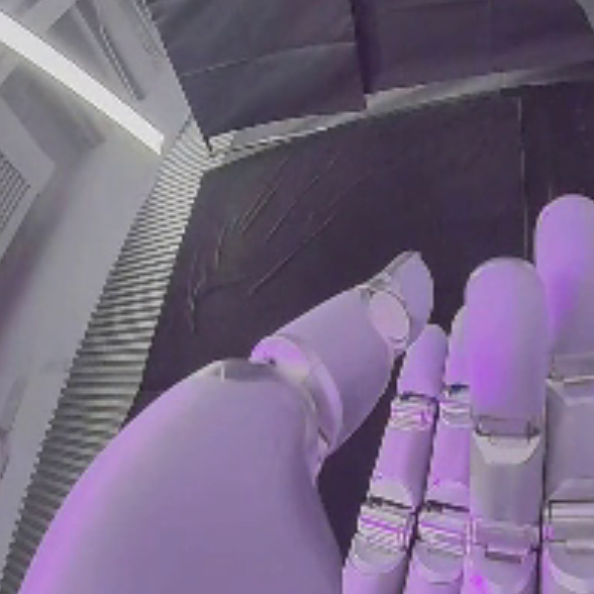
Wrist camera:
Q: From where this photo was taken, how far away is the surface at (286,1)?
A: Around 44.5 inches.
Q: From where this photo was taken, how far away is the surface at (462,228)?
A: Around 35.8 inches.
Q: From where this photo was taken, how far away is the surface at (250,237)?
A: Around 47.2 inches.
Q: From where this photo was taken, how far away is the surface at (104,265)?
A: Around 62.2 inches.
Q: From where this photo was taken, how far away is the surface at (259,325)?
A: Around 39.5 inches.
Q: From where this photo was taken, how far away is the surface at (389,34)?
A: Around 45.1 inches.
